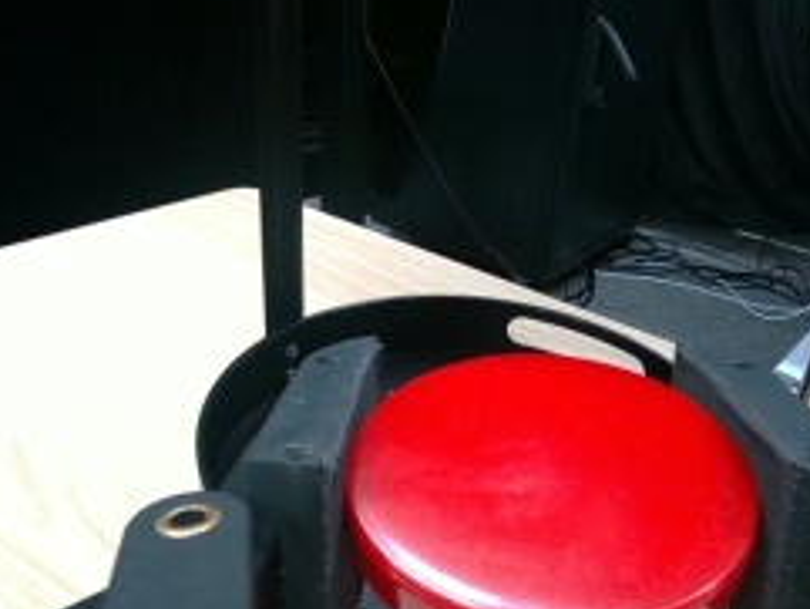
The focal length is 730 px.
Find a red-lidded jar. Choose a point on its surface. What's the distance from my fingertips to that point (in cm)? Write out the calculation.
Where the fingertips would meet: pixel (517, 391), depth ≈ 11.2 cm
Red-lidded jar: pixel (552, 492), depth ≈ 7.5 cm
Ahead = object depth − fingertip depth = 7.5 − 11.2 = -3.7 cm
Right of the fingertips ≈ 0.1 cm
Down from the fingertips ≈ 0.8 cm
Distance = √(ahead² + right² + down²) = √((-3.7)² + 0.1² + 0.8²) = 3.8 cm
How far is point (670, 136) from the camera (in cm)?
215.6
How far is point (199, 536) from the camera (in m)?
0.065
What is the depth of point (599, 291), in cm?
202.2
